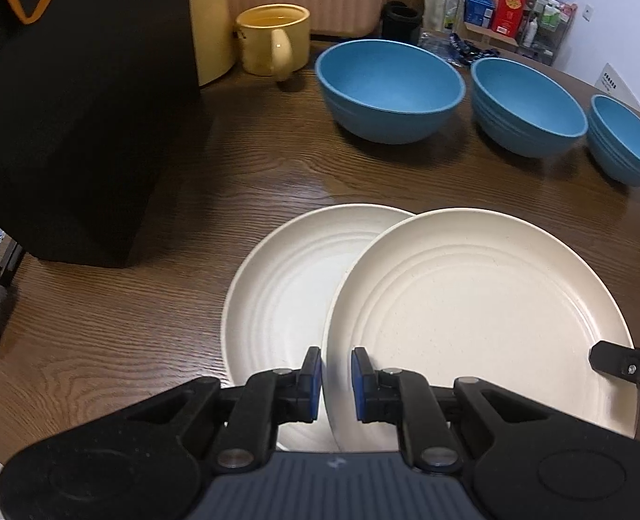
<question>Is the gap between the camera and the point at <596, 306> smaller than 0.073 meters? Write 1 for yes and 0 for no.</question>
<answer>0</answer>
<question>What's the range from the camera to the point at <283, 105> in metres? Round it.</question>
<answer>Roughly 0.38 meters from the viewpoint.</answer>
<question>Is it the point at <596, 121> or the point at <265, 332> that's farther from the camera?</question>
<answer>Farther: the point at <596, 121></answer>
<question>Find the distance between the point at <474, 63> and the camera. Report lengths in metres. Round it.</question>
<answer>0.32 meters from the camera.</answer>
<question>Please report how much more distance separates the camera from the point at <181, 111> than from the point at <422, 333>. Report lengths in metres. Round it.</question>
<answer>Something like 0.17 meters.</answer>
